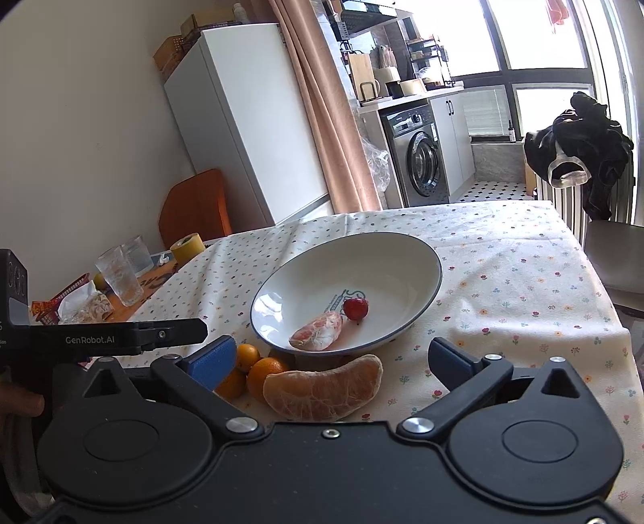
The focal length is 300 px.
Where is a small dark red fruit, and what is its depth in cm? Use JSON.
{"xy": [356, 308], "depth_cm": 29.1}
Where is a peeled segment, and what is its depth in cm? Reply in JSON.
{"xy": [329, 395], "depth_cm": 20.8}
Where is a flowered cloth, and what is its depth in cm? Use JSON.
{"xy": [522, 293], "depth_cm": 25.3}
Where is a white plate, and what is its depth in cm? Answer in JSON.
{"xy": [392, 270], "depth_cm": 34.0}
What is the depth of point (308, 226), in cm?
56.3
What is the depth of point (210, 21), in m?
0.865
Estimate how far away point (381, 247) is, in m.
0.366
